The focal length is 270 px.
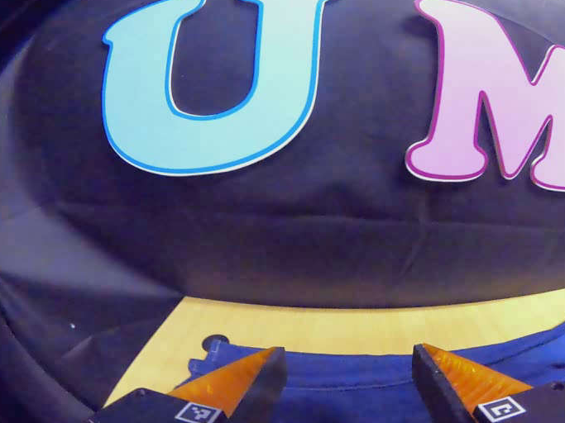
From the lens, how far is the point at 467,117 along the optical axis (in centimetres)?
23.7

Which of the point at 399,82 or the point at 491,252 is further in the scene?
the point at 491,252

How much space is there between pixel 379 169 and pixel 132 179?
0.35 metres

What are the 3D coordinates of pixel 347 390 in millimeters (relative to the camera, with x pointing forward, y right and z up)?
(286, 74, -287)

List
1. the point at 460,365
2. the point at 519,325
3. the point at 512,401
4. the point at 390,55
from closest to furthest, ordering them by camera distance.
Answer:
1. the point at 512,401
2. the point at 460,365
3. the point at 390,55
4. the point at 519,325

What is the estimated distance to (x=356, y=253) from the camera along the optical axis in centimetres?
38.0

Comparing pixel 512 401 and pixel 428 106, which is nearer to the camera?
pixel 512 401

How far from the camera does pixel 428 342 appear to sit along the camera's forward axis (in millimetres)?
356

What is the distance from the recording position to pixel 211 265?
17.54 inches

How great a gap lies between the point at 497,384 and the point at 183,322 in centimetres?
52.2

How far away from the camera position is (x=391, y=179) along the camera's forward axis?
306mm

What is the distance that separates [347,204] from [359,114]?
13.2cm

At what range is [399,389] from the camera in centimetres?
26.9

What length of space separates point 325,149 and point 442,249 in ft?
0.82

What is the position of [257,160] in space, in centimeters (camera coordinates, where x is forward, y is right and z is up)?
(32.1, -3.2, 7.1)

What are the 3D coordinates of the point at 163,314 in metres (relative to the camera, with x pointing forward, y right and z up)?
(0.488, -0.268, -0.235)

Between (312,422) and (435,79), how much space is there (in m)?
0.51

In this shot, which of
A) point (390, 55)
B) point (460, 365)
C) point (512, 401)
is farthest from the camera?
point (390, 55)

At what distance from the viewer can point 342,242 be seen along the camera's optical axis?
37.3 cm

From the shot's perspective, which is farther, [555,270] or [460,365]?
[555,270]

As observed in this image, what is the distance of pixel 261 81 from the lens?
0.875ft

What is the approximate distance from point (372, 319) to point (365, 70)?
1.525ft

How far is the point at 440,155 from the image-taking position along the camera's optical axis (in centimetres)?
27.2
